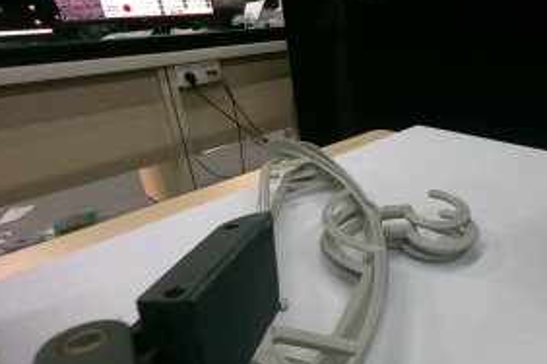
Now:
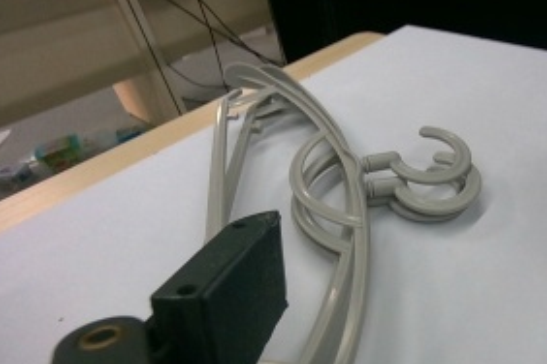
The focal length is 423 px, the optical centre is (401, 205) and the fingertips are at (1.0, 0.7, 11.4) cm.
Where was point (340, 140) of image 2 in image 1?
[363, 195]
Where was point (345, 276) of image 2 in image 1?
[366, 287]
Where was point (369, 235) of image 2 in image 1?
[387, 263]
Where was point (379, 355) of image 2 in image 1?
[391, 350]
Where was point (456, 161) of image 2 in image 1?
[458, 215]
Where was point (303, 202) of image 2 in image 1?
[332, 234]
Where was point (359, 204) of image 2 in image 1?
[379, 237]
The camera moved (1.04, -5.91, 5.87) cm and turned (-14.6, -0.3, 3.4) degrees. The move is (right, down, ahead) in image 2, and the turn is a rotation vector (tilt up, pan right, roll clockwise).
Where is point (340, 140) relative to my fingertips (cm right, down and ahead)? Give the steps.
In image 1: (363, 195)
Lens distortion: small
Corrected for the turn = (363, 195) rotated by (14.6, 0.3, -3.4) degrees = (360, 87)
Disparity in y = 87 - 140 = -53 px
Pixels from centre = 87 - 205 = -118 px
Depth = (focal length * move down - pixels from centre * move ahead) / disparity = (423 * (-5.91) - (-118) * 5.87) / (-53) = (-2499.93 - (-692.66)) / (-53) = -1807.27 / (-53) = 34.1 cm
Right of the camera = (x - centre x) * depth / focal length = (340 - 401) * 34.1 / 423 = -4.9 cm
Down from the camera = (y - centre y) * depth / focal length = (140 - 205) * 34.1 / 423 = -5.2 cm
From the fingertips = (right, down, depth) - fingertips = (-4.9, -5.2, 34.1) - (1.0, 0.7, 11.4) = (-5.9, -5.9, 22.7) cm
If I closed now, would that point be between the fingertips? no
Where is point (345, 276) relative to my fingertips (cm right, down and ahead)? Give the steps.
In image 1: (366, 287)
Lens distortion: small
Corrected for the turn = (366, 287) rotated by (14.6, 0.3, -3.4) degrees = (370, 180)
Disparity in y = 180 - 276 = -96 px
Pixels from centre = 180 - 205 = -25 px
Depth = (focal length * move down - pixels from centre * move ahead) / disparity = (423 * (-5.91) - (-25) * 5.87) / (-96) = (-2499.93 - (-146.75)) / (-96) = -2353.18 / (-96) = 24.5 cm
Right of the camera = (x - centre x) * depth / focal length = (345 - 401) * 24.5 / 423 = -3.2 cm
Down from the camera = (y - centre y) * depth / focal length = (276 - 205) * 24.5 / 423 = 4.1 cm
From the fingertips = (right, down, depth) - fingertips = (-3.2, 4.1, 24.5) - (1.0, 0.7, 11.4) = (-4.2, 3.4, 13.1) cm
If I closed now, would that point be between the fingertips? no
